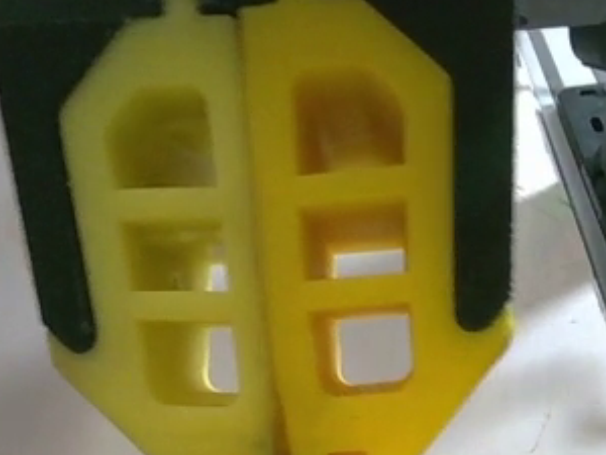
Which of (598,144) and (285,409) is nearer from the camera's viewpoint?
(285,409)

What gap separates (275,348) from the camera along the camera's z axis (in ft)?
0.275

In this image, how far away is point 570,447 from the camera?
12.32 inches

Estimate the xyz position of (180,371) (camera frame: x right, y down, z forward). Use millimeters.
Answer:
(-14, 17, 90)

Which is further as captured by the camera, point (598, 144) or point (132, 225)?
point (598, 144)

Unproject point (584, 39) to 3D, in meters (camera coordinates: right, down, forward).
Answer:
(0.122, -0.081, 0.355)

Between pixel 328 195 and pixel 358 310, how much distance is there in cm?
1.3

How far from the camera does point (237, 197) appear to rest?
81 mm

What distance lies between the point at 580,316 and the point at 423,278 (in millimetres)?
309

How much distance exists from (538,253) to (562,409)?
0.098 m

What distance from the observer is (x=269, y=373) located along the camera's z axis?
8.5cm

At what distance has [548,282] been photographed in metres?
0.386

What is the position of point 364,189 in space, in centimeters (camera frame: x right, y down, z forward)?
(0.6, -0.4, 7.9)

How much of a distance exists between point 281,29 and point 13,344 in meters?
0.372

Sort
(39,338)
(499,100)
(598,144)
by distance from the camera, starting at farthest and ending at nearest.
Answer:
(598,144)
(39,338)
(499,100)

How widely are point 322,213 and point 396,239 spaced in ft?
0.034

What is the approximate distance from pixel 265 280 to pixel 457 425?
268mm

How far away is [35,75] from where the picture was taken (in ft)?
0.265

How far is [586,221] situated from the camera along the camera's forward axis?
41.5cm

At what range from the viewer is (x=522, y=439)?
1.046 feet

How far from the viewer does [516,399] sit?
1.100ft

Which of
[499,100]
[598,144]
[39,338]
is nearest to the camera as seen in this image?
[499,100]
